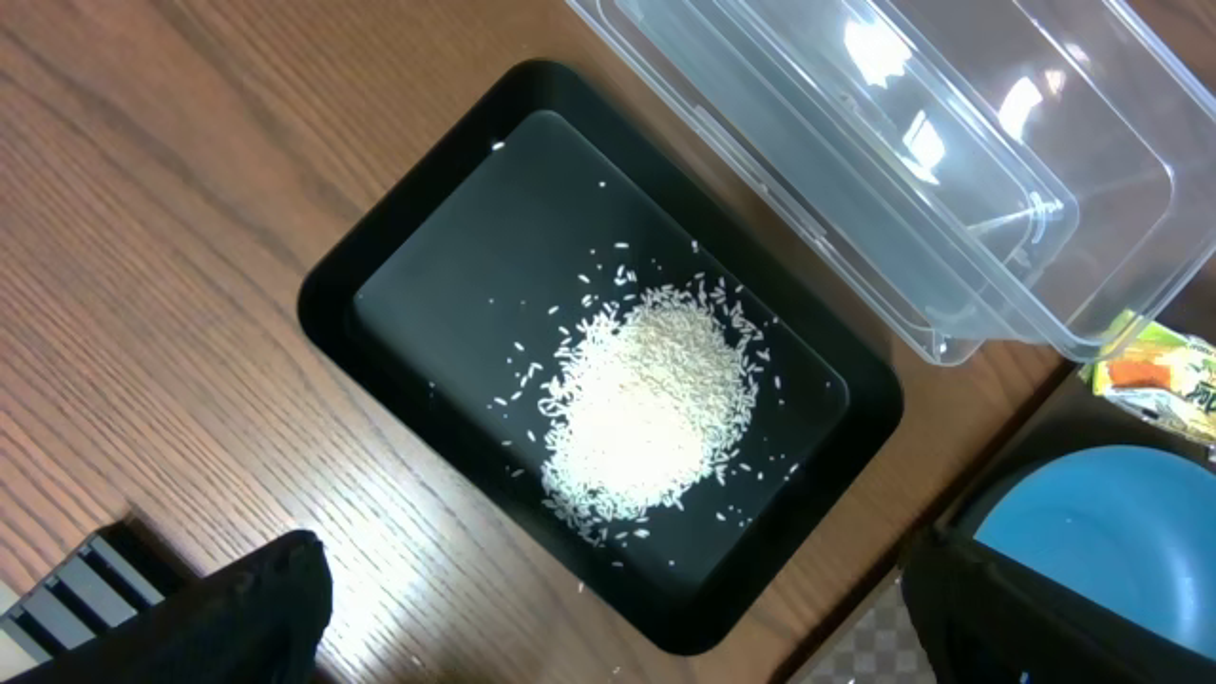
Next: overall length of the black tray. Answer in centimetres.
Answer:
28.7
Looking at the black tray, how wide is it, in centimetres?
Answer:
20.3
